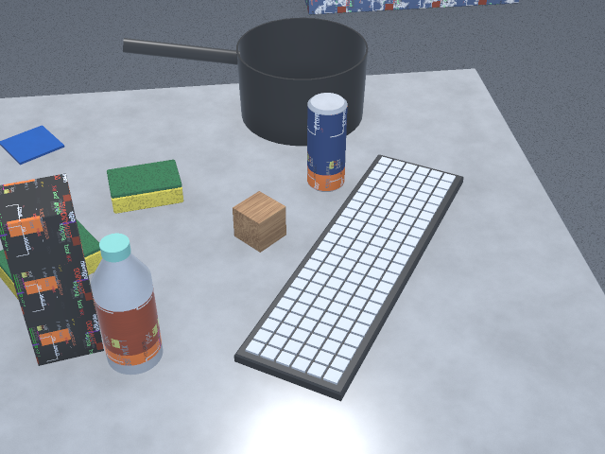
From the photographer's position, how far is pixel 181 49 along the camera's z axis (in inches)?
49.16

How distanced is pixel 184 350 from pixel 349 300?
20.1 cm

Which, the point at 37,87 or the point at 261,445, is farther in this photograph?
the point at 37,87

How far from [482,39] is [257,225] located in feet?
7.765

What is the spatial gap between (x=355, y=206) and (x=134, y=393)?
39.7cm

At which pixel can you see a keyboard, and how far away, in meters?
(351, 278), 1.026 meters

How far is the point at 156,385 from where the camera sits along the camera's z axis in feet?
3.018

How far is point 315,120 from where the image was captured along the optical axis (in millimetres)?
1115

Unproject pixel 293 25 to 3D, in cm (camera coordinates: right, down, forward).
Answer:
(-1.4, -32.5, 135.9)

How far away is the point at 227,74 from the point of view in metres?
2.992

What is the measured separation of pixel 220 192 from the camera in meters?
1.188

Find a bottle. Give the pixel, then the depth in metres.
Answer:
(126, 307), 0.867 metres

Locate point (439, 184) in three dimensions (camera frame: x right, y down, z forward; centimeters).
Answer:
(19.0, -5.8, 117.3)

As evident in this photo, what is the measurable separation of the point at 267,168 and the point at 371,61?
192.2 centimetres

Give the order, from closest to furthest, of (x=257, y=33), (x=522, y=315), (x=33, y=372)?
(x=33, y=372)
(x=522, y=315)
(x=257, y=33)

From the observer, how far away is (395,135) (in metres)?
1.299

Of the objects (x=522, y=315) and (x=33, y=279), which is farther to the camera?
(x=522, y=315)

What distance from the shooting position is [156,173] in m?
1.167

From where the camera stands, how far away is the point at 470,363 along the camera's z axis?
944mm
